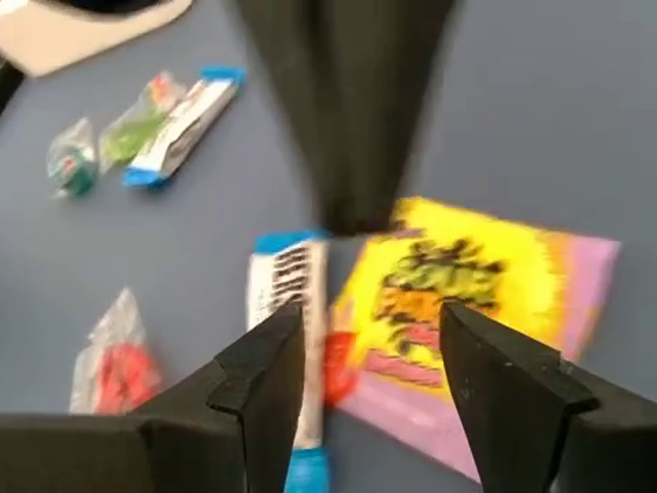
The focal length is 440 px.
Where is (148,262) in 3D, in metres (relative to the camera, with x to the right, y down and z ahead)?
(-0.084, 0.007, 0.208)

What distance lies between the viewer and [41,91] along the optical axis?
0.389 m

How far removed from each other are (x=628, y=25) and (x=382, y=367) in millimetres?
170

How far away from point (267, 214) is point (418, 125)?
0.132 m

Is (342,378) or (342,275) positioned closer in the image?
(342,378)

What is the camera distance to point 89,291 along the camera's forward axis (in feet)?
0.700

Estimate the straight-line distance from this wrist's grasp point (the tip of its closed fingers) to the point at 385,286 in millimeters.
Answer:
39

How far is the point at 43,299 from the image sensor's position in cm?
22.4

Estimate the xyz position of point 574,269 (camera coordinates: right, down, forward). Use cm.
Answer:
(7.1, 0.7, 12.5)

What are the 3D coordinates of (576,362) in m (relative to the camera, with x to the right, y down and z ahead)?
(0.067, 0.031, 0.117)

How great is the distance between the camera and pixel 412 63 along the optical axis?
65mm

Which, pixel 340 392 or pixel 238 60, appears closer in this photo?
pixel 340 392

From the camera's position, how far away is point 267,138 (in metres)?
0.227

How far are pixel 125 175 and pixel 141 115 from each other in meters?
0.047

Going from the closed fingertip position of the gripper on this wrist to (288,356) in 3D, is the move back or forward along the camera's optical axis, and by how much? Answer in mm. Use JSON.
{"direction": "back", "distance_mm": 29}

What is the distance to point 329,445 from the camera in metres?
0.129

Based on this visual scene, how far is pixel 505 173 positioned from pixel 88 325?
188 millimetres

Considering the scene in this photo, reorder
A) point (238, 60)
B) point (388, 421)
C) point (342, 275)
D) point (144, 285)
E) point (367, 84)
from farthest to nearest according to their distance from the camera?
point (238, 60) > point (144, 285) > point (342, 275) > point (388, 421) > point (367, 84)

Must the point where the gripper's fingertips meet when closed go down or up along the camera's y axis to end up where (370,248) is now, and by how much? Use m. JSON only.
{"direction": "up", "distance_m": 0.019}

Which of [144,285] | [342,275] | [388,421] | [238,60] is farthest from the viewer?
[238,60]

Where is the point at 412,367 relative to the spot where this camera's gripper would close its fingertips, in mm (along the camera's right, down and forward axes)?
(12, 15, 17)

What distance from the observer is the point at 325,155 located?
65 mm

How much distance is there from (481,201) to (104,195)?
20.9 cm

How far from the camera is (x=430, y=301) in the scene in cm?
13.6

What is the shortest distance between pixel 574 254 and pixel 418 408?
0.064m

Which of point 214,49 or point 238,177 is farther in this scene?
point 214,49

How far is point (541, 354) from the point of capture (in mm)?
75
